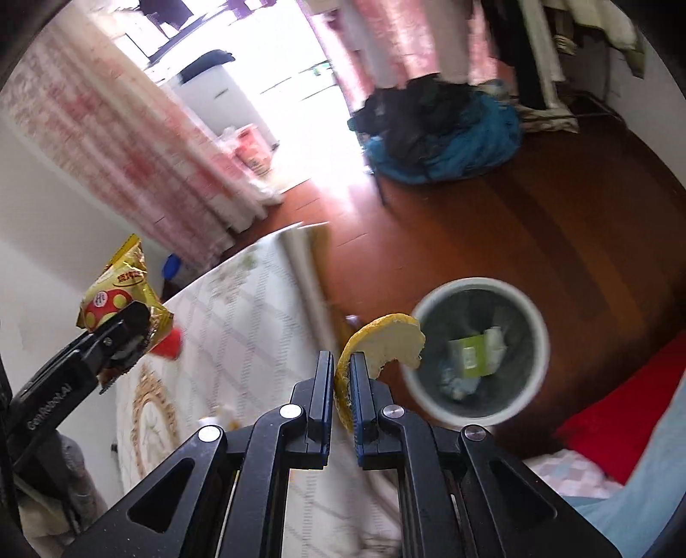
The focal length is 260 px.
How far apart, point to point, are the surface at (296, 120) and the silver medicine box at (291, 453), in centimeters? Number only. no silver medicine box visible
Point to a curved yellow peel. (381, 347)
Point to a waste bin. (476, 356)
